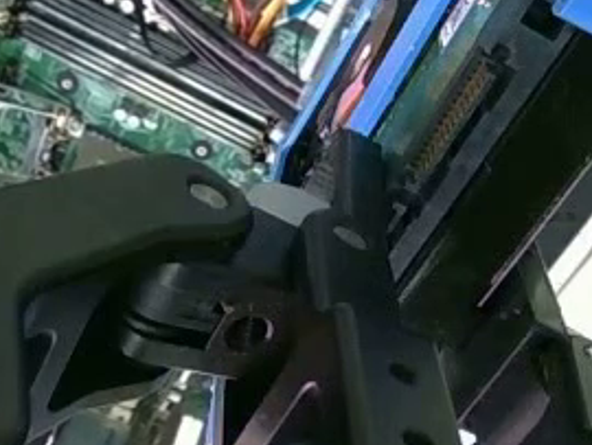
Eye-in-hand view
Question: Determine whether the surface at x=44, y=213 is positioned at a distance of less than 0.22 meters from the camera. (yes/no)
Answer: yes

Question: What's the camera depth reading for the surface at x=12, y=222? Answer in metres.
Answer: roughly 0.09 meters

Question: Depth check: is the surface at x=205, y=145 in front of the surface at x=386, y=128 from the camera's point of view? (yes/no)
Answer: no

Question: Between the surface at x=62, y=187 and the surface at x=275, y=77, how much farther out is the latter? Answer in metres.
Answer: roughly 0.26 meters

